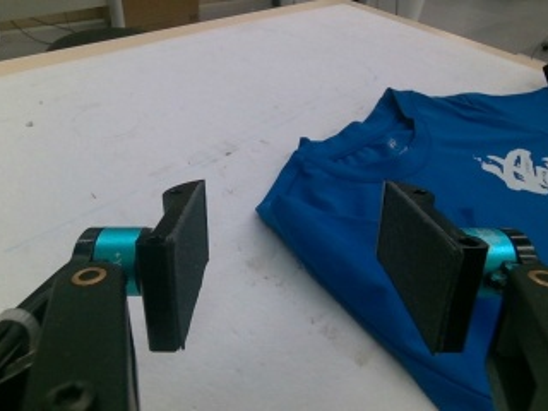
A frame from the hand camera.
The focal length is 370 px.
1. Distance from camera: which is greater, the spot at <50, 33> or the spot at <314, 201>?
The spot at <50, 33>.
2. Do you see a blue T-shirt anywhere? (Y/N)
Y.
